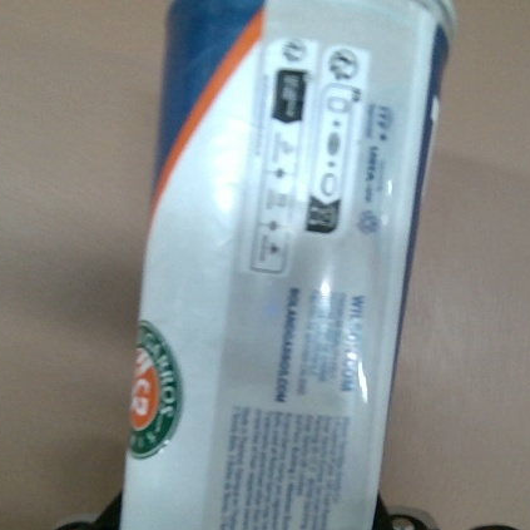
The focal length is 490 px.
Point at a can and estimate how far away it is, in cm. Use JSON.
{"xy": [282, 315], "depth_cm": 9.5}
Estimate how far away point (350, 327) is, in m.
0.096
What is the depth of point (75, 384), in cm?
19.4
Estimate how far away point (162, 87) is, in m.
0.099
